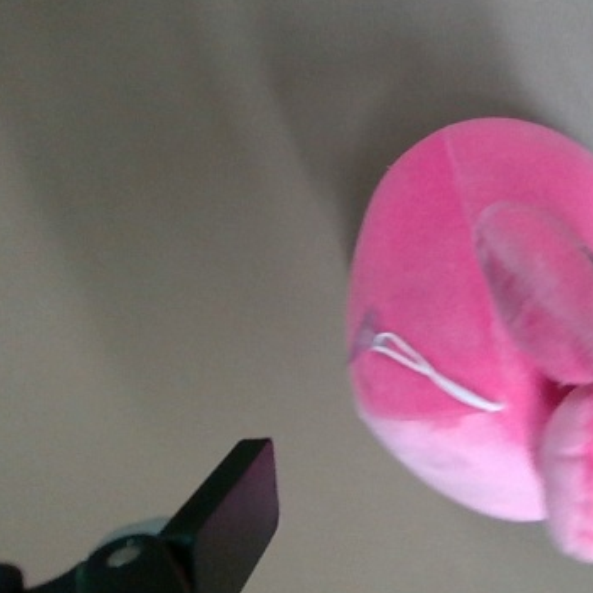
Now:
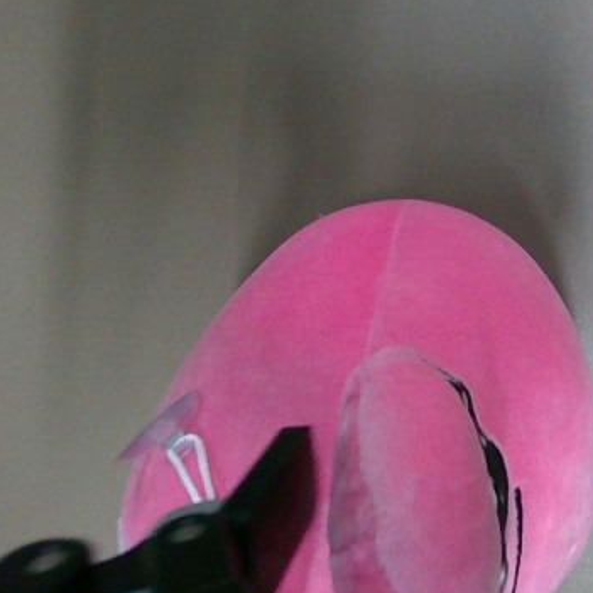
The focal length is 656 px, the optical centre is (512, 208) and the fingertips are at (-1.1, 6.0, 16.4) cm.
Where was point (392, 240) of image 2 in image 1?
[451, 156]
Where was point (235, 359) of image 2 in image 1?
[386, 276]
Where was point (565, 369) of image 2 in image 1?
out of view
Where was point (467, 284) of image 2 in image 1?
[515, 161]
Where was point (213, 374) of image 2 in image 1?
[376, 292]
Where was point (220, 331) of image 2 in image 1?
[364, 270]
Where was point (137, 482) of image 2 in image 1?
[360, 378]
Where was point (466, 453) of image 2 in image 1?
[563, 234]
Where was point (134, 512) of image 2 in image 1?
[369, 398]
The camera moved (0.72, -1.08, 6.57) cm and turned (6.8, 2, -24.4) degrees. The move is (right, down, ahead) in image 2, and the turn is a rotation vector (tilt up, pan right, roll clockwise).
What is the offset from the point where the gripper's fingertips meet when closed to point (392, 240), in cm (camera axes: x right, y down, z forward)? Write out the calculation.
In image 1: (451, 156)
Lens distortion: small
Without the rotation = (451, 156) rotated by (-6.8, -2, 24.4) degrees = (439, 206)
Disparity in x = 439 - 392 = 47 px
Pixels from centre = 439 - 512 = -73 px
Depth = (focal length * move right - pixels from centre * move ahead) / disparity = (656 * 0.72 - (-73) * 6.57) / 47 = (472.32 - (-479.61)) / 47 = 951.93 / 47 = 20.3 cm
Right of the camera = (x - centre x) * depth / focal length = (392 - 512) * 20.3 / 656 = -3.7 cm
Down from the camera = (y - centre y) * depth / focal length = (240 - 208) * 20.3 / 656 = 1.0 cm
From the fingertips = (right, down, depth) - fingertips = (-3.7, 1.0, 20.3) - (-1.1, 6.0, 16.4) = (-2.6, -5.0, 3.9) cm
Between the fingers? no
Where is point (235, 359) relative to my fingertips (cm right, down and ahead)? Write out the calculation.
In image 1: (386, 276)
Lens distortion: small
Without the rotation = (386, 276) rotated by (-6.8, -2, 24.4) degrees = (327, 290)
Disparity in x = 327 - 235 = 92 px
Pixels from centre = 327 - 512 = -185 px
Depth = (focal length * move right - pixels from centre * move ahead) / disparity = (656 * 0.72 - (-185) * 6.57) / 92 = (472.32 - (-1215.45)) / 92 = 1687.77 / 92 = 18.3 cm
Right of the camera = (x - centre x) * depth / focal length = (235 - 512) * 18.3 / 656 = -7.7 cm
Down from the camera = (y - centre y) * depth / focal length = (359 - 208) * 18.3 / 656 = 4.2 cm
From the fingertips = (right, down, depth) - fingertips = (-7.7, 4.2, 18.3) - (-1.1, 6.0, 16.4) = (-6.6, -1.8, 1.9) cm
Between the fingers? no
